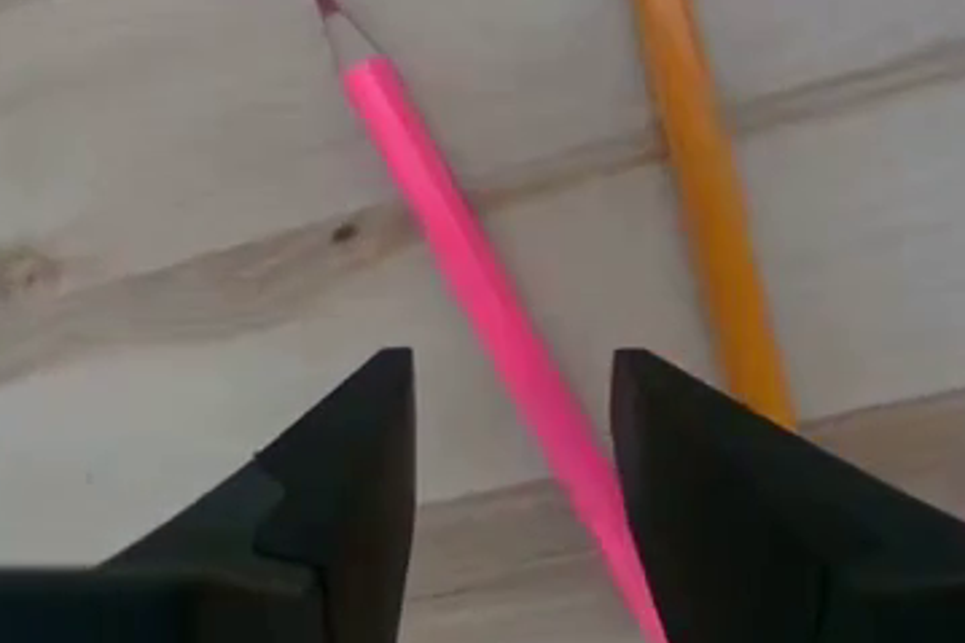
**Question:** Is it a move to the right to line the TCP up with the orange pencil located at column 702, row 152? Answer yes or no.
**Answer:** Yes

**Question:** camera to the orange pencil located at column 702, row 152 distance pls
Measure in cm. Roughly is fine. Number only.
**Answer:** 12

**Question:** Does the TCP fall short of the pink pencil located at column 479, row 286 after 5.2 centimeters along its heading? Answer yes or no.
**Answer:** No

**Question:** In the camera's picture, would you move the gripper up or down to point at the orange pencil located at column 702, row 152?
**Answer:** up

